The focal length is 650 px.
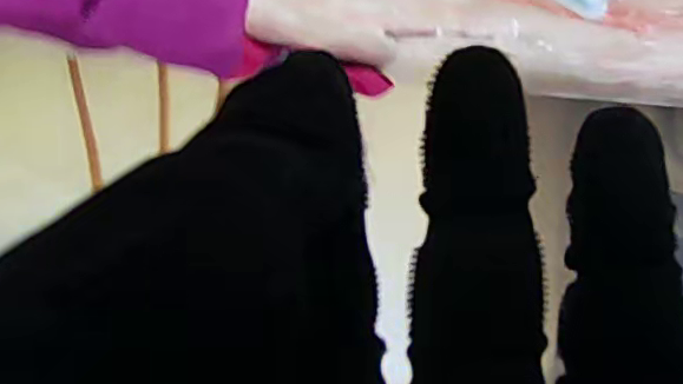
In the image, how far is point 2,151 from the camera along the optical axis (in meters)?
0.766

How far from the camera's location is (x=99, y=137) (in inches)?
29.78

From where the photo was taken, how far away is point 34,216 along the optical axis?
75.5cm

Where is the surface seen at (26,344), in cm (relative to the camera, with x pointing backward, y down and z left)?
(-6.1, 1.4, 2.7)

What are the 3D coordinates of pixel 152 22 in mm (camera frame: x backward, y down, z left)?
(-367, -88, 96)

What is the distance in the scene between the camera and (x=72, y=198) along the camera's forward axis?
0.757 meters

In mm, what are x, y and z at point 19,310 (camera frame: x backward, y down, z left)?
(-63, 11, 28)

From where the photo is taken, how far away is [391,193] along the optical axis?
68.5cm

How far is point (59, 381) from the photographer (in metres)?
0.060

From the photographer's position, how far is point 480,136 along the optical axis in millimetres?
107

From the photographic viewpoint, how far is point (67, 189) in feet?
2.486

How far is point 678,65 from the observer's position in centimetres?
42.3
